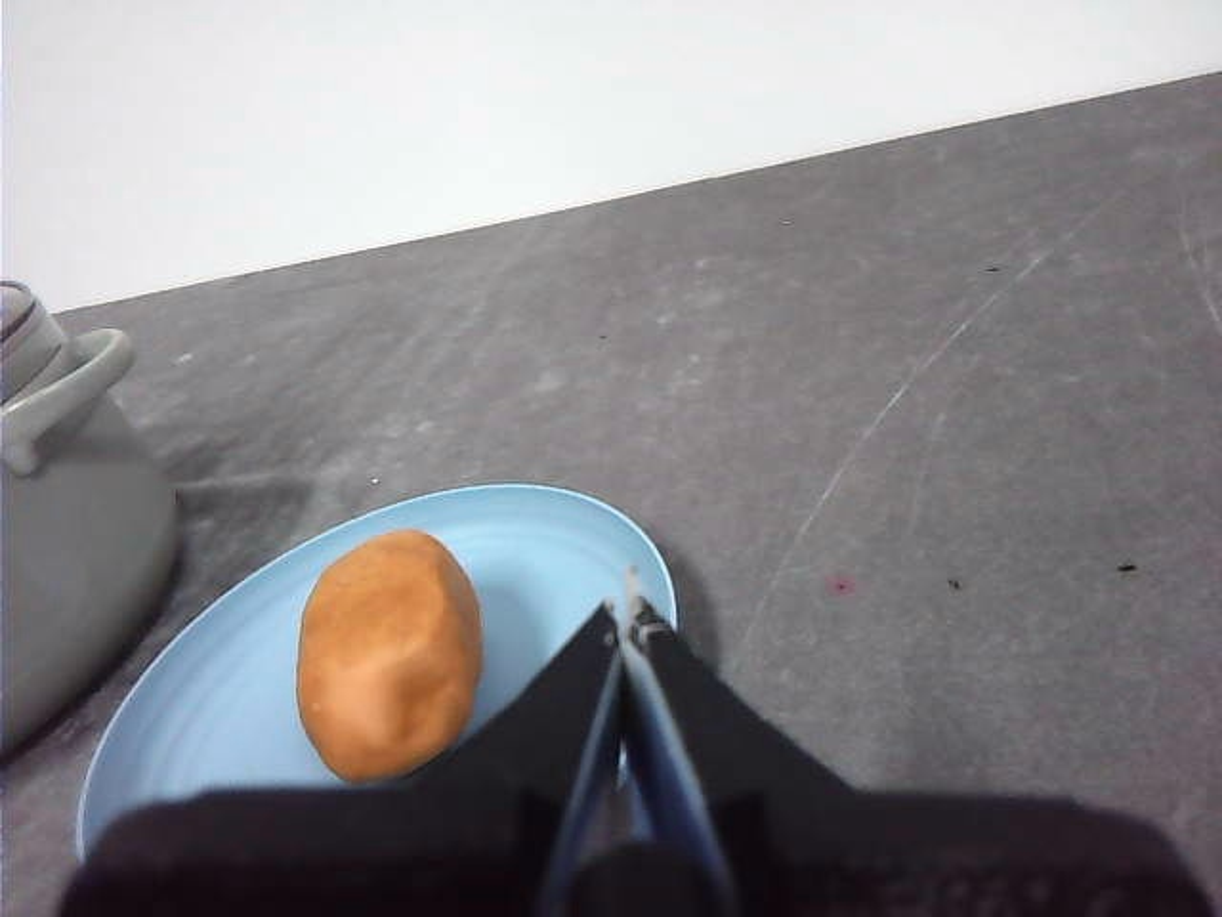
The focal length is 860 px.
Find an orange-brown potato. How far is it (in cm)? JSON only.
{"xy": [388, 654], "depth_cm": 24.9}
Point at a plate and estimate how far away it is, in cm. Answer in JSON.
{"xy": [205, 721], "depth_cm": 31.2}
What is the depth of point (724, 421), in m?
0.411
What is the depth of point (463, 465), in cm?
43.9
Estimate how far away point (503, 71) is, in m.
0.728
